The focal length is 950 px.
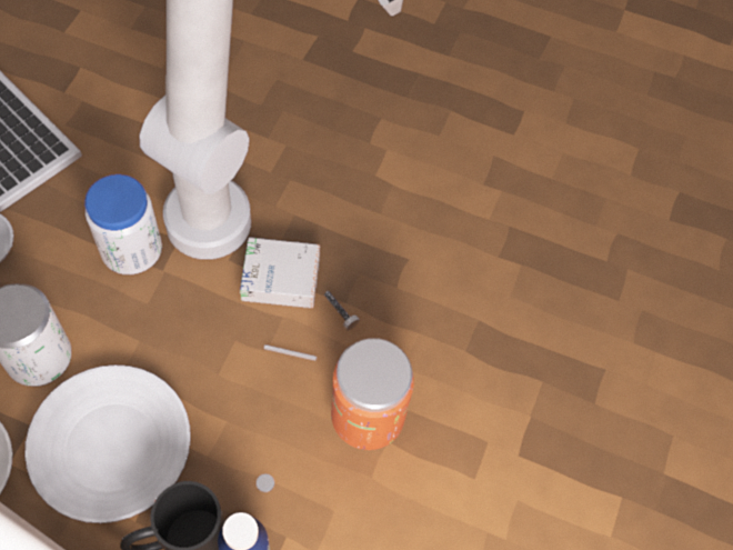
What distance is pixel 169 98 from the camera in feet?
3.067

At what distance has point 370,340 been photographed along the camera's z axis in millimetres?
951

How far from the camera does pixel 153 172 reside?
118.2 centimetres

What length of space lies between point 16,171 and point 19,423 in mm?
322

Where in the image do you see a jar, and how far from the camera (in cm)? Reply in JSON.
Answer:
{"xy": [122, 223], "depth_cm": 101.6}

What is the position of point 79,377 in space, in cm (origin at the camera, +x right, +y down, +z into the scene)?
(-31.2, 11.1, 102.2)

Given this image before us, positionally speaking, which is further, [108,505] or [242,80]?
[242,80]

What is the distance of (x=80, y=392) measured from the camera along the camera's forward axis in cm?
102.3

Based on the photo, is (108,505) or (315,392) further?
(315,392)

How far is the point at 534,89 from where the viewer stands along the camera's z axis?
127.8 cm

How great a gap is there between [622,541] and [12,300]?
2.229 feet

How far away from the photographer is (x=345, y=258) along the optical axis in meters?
1.138

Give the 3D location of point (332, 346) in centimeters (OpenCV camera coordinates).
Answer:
(-3.9, 8.1, 108.3)

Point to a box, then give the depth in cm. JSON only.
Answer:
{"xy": [280, 272], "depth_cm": 109.1}

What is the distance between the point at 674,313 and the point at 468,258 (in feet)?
0.818

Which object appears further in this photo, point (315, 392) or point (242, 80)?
point (242, 80)

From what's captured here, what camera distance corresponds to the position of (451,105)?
1258 millimetres

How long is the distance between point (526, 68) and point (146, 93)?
0.513 m

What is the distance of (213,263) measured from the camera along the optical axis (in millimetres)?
1125
